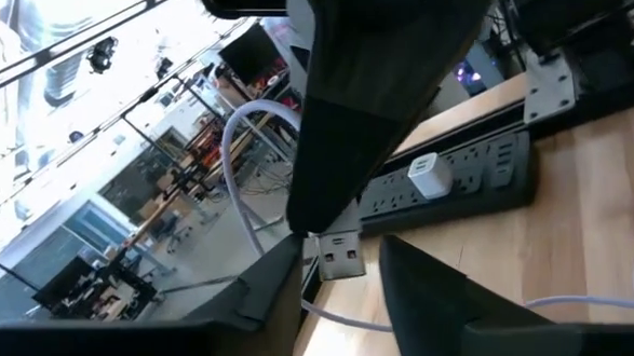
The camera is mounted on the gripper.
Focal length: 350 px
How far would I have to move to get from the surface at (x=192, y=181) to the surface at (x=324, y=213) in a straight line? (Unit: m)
approx. 3.801 meters
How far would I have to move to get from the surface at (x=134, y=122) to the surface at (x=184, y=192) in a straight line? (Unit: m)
approx. 1.237 meters
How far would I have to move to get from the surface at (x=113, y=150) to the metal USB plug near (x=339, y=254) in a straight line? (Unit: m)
approx. 4.737 meters
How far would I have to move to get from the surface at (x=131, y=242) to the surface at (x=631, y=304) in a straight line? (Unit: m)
approx. 4.521 meters
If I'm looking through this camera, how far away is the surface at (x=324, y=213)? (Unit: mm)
approx. 94 millimeters
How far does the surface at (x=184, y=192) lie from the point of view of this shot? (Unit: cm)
approx. 372.1 centimeters
